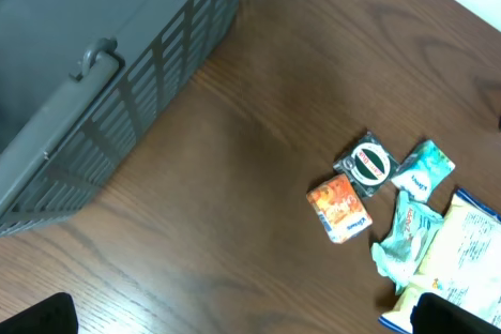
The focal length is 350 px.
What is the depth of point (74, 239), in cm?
40.9
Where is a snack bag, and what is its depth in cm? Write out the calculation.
Pixel: (399, 254)
Endpoints: (382, 275), (423, 203)
Size in the image = √((423 - 382)² + (275 - 203)²) = 83 px
Real size ≈ 10.9 cm
Distance from the camera = focal length · real size / size in the image = 350 · 10.9 / 83 = 46.0 cm
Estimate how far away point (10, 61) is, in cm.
39.4
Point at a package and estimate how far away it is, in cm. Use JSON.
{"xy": [482, 259], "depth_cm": 42.1}
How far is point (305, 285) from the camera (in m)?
0.444
